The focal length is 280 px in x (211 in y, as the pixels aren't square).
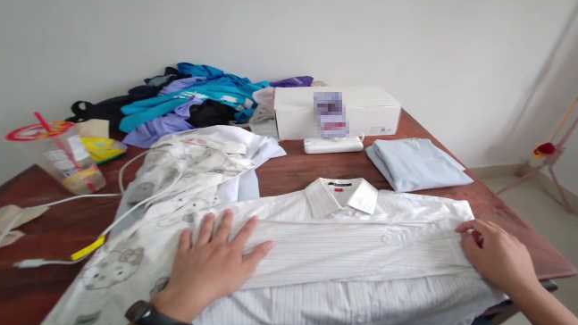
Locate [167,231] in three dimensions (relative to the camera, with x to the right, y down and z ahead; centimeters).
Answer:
(-18.2, 13.8, 50.1)

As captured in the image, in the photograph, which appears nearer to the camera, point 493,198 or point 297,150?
point 493,198

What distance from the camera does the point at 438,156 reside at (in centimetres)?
59.0

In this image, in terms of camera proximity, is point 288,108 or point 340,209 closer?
point 340,209

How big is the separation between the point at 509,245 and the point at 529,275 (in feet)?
0.154

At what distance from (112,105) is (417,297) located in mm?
990

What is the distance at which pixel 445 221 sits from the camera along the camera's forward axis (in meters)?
0.452

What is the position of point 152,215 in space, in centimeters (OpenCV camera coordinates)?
(-21.1, 10.9, 51.4)

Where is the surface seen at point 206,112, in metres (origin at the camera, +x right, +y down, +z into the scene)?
(-0.227, -0.194, 0.838)

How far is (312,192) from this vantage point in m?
0.554

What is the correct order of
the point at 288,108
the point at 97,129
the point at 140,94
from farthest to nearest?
the point at 140,94 → the point at 97,129 → the point at 288,108

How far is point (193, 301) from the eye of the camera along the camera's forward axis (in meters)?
0.362

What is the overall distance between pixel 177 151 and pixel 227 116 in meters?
0.296

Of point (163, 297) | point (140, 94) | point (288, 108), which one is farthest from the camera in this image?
point (140, 94)

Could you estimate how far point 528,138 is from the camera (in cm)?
133.4

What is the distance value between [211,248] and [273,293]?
0.117 meters

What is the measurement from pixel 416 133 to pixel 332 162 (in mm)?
316

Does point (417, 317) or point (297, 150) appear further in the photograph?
point (297, 150)

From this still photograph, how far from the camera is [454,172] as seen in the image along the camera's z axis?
21.09 inches

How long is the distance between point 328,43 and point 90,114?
0.826 meters

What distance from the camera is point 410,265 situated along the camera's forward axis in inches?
15.83

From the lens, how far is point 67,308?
442mm

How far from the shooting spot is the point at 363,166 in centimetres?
64.6
